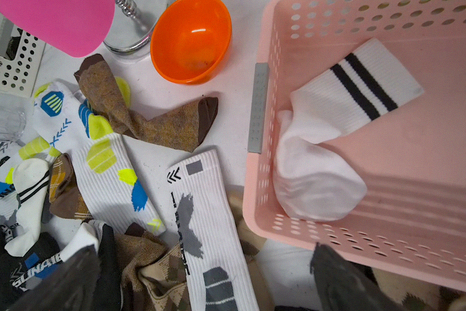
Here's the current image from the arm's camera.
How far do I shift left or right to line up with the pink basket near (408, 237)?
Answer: Right: 19.7cm.
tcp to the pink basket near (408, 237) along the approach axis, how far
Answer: 8.6cm.
